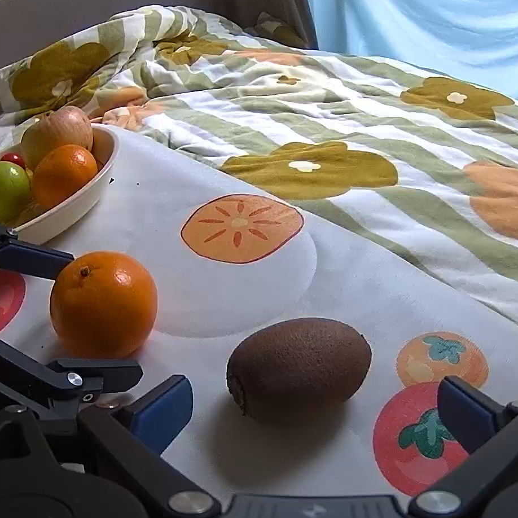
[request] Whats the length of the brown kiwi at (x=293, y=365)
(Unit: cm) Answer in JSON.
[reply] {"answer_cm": 6.5}
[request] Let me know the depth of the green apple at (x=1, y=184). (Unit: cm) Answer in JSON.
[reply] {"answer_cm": 27.2}
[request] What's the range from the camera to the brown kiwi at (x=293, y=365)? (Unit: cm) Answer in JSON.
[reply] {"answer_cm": 17.4}
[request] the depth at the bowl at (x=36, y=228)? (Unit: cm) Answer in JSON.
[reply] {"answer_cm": 25.0}
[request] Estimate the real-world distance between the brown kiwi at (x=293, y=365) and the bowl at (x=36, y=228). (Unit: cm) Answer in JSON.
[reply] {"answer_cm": 21.5}
